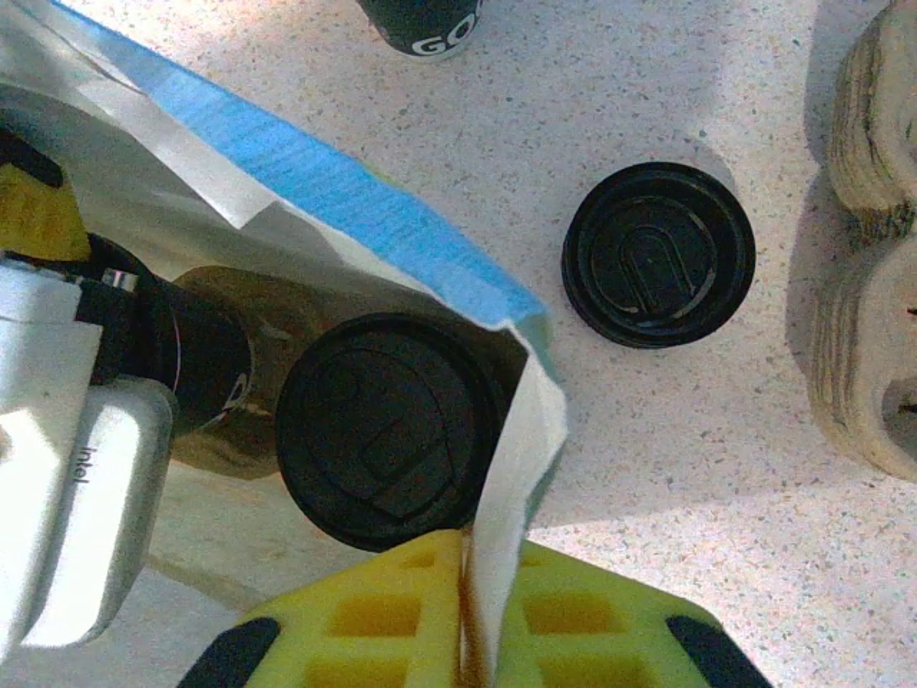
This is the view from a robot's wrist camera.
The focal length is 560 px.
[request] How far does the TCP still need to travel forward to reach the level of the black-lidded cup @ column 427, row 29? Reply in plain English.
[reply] The forward offset of the black-lidded cup @ column 427, row 29 from the gripper's fingertips along the gripper's pointing direction is 26.6 centimeters.
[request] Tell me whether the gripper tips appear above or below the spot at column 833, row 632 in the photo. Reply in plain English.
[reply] In the photo, the gripper tips are above the spot at column 833, row 632.
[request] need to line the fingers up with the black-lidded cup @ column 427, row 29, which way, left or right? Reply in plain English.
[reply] The lateral correction needed for the black-lidded cup @ column 427, row 29 is to the left.
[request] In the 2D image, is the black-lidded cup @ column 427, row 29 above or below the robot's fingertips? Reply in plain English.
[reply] The black-lidded cup @ column 427, row 29 appears above the robot's fingertips in the 2D image.
